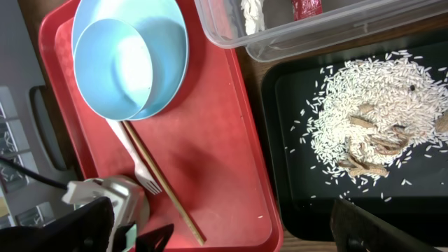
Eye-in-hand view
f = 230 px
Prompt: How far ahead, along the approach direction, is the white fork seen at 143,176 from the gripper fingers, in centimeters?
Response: In the pointing direction, the distance still to close between the jaws and the white fork seen at 143,176 is 20.0 centimeters.

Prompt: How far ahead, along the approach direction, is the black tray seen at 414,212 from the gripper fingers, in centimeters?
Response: In the pointing direction, the distance still to close between the jaws and the black tray seen at 414,212 is 10.3 centimeters.

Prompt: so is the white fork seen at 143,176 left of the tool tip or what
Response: yes

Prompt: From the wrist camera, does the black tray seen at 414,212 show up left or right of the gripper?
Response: Horizontally, the black tray seen at 414,212 is offset from the gripper to the right.

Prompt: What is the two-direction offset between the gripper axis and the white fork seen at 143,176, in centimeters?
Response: To line the gripper up with the white fork seen at 143,176 in its own frame, it should move 11.6 centimeters to the left and 13.5 centimeters down.

